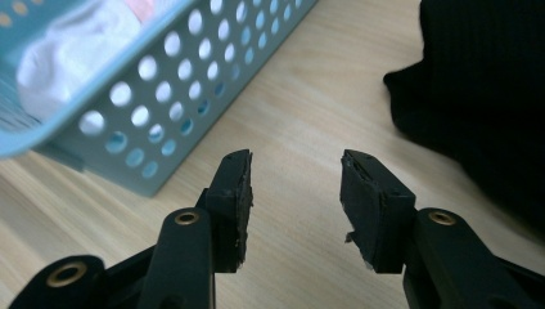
1. ok so the point at <264, 218> and the point at <387, 242>, which one is further away from the camera in this shot
Reply in plain English.
The farther one is the point at <264, 218>.
2. quick check: the point at <207, 152> or the point at <276, 227> closer to cam? Reply in plain English.
The point at <276, 227> is in front.
3. Of the point at <95, 129> and the basket wall at pixel <187, 97>, which is a longer way from the camera? Reply in plain English.
The basket wall at pixel <187, 97> is deeper.
4. How much distance separates the camera from the point at <129, 243>, in cm? Reply in plain English.
15.2 cm or so.
5. How far from the point at <95, 129> is the basket wall at pixel <187, 97>, in cm? Reply in plain English.
Roughly 4.8 cm.
6. how far away is the point at <165, 189> from the camera in this shot
(Unit: cm) Reply in plain English.
It's 16.4 cm away.
